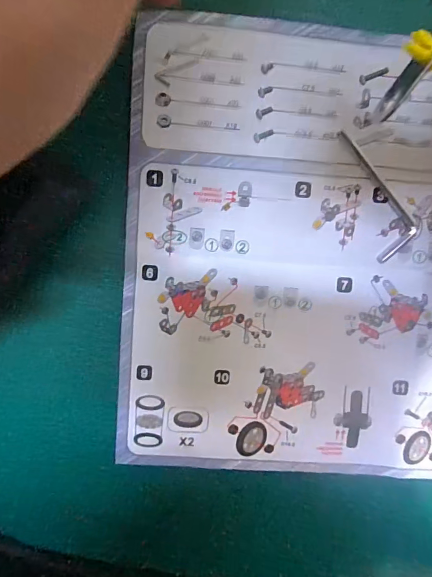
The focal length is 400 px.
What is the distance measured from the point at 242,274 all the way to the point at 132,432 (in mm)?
76

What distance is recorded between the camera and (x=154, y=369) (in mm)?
158

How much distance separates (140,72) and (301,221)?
7.9cm

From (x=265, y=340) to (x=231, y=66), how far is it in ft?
0.336

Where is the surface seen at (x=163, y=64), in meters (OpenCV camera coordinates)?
(-0.018, -0.077, 0.130)

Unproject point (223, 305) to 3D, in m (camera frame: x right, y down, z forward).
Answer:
(0.003, 0.006, 0.155)

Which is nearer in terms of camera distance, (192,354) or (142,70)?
(142,70)

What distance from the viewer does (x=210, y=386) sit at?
161 millimetres

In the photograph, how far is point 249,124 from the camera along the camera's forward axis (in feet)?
0.463

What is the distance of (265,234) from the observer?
5.97 inches

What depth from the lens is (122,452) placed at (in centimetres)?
16.2

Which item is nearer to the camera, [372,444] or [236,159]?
[236,159]

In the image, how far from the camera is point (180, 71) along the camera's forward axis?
0.432ft

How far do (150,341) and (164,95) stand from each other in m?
0.092

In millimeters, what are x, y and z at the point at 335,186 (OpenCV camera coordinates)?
(45, -39, 150)

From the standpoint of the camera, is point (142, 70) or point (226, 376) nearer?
point (142, 70)

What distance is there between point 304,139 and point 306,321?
0.070m

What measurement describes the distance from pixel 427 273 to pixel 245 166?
83mm

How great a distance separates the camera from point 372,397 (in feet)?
0.544

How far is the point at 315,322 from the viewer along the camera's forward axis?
160mm

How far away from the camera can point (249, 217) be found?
0.150m
